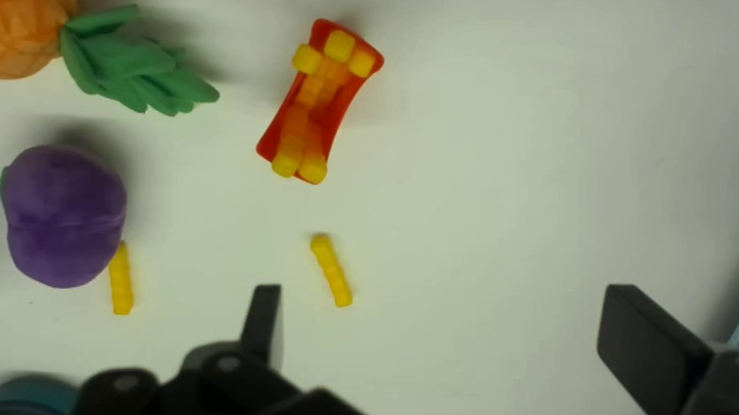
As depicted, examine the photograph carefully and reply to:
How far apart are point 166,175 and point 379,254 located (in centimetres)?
14.6

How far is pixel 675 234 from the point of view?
1.300 ft

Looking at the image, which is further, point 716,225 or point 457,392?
point 457,392

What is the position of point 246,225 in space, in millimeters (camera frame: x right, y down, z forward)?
(-81, 12, 379)

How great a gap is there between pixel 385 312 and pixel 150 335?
170mm

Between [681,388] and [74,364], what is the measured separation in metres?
0.414

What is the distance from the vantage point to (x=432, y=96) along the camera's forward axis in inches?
13.79

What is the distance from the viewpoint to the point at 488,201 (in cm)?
38.0

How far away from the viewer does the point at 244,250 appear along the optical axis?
1.266 feet

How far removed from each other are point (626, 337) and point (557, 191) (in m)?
0.239

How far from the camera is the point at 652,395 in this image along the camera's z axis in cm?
13.9

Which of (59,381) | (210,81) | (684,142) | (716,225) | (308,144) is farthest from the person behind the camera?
(59,381)

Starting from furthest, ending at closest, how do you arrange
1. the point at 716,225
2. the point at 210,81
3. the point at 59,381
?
the point at 59,381, the point at 716,225, the point at 210,81

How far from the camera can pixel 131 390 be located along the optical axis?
102mm

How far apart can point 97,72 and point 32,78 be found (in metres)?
0.072

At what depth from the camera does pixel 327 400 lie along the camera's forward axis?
0.096 m

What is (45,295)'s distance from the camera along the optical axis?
394 mm

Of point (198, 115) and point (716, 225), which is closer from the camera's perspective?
point (198, 115)

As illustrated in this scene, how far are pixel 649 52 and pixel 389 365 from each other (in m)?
0.261

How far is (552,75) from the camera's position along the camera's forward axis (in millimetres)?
349

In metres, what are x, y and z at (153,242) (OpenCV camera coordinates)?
(-0.144, 0.023, 0.381)

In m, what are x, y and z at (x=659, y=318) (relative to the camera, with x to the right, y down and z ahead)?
(0.066, 0.025, 0.139)

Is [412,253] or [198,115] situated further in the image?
[412,253]
